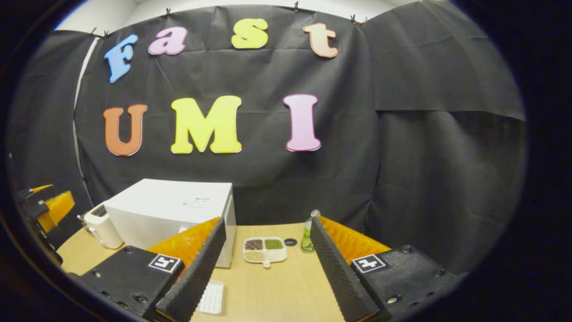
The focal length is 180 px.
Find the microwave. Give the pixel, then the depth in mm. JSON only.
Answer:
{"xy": [169, 210], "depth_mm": 412}

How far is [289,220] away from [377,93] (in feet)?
3.146

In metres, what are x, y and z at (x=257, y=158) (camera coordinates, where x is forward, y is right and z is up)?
(0.848, -0.141, 0.013)

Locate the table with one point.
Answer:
(272, 300)

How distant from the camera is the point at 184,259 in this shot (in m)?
0.072

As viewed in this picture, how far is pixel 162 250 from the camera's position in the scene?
0.243 feet

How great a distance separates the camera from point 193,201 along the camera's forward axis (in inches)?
19.56

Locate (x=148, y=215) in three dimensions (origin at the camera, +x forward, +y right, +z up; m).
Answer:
(0.369, -0.392, -0.191)

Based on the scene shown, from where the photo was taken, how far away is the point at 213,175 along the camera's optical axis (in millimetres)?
826

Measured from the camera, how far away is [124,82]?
56.1cm

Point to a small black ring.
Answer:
(290, 242)

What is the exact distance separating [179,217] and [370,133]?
97.1 cm

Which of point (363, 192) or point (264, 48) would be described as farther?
point (363, 192)

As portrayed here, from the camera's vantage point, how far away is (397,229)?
28.92 inches

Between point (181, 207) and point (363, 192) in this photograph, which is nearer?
point (181, 207)

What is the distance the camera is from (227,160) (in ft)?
2.711

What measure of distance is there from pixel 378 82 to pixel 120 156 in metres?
1.561

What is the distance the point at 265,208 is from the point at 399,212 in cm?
73.2

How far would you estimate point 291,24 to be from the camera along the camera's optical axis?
28.33 inches

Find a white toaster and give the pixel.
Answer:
(103,227)
